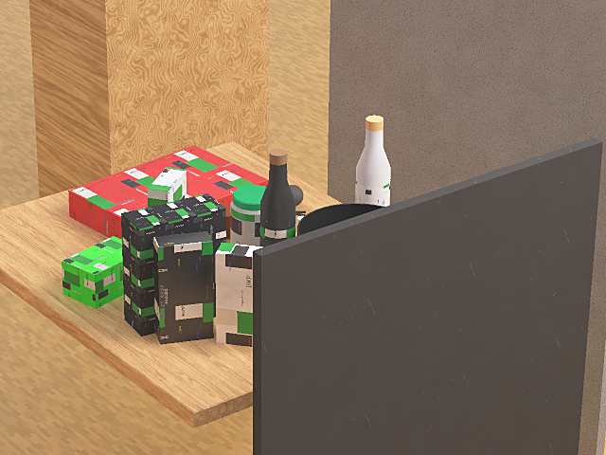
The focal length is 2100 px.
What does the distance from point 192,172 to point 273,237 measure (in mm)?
365

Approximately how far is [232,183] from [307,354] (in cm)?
82.7

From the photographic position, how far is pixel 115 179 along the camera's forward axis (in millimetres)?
3809

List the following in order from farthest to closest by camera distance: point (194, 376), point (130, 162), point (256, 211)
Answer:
point (130, 162)
point (256, 211)
point (194, 376)

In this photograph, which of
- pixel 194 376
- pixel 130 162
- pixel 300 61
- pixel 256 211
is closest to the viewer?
pixel 194 376

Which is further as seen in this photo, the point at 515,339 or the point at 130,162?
the point at 130,162

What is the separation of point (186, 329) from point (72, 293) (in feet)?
0.797

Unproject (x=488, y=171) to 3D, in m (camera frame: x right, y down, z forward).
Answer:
(0.341, -0.104, 3.879)

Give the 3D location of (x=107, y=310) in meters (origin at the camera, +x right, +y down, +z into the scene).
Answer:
(-0.323, 0.137, 3.479)

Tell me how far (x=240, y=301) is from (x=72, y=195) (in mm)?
553

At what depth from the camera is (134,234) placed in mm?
3331

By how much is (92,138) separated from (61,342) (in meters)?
0.567

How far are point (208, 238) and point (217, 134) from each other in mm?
1795

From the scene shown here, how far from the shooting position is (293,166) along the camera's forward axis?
5.499m

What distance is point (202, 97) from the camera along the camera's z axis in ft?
16.516

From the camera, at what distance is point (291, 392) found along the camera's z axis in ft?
9.957

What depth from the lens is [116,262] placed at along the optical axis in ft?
11.468

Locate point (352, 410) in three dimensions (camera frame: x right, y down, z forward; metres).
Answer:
(0.074, 0.273, 3.130)

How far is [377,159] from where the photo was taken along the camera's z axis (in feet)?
11.920

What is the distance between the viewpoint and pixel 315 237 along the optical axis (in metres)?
2.953

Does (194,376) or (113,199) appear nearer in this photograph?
(194,376)

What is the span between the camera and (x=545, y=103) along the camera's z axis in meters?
3.699
